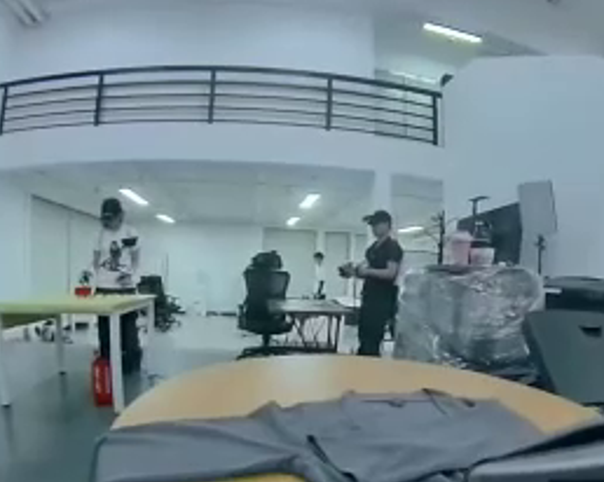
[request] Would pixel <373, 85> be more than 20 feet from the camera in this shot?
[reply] no
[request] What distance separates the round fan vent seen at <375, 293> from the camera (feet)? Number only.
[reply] no round fan vent visible
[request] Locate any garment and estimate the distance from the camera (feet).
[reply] <359, 429>, 1.7 feet
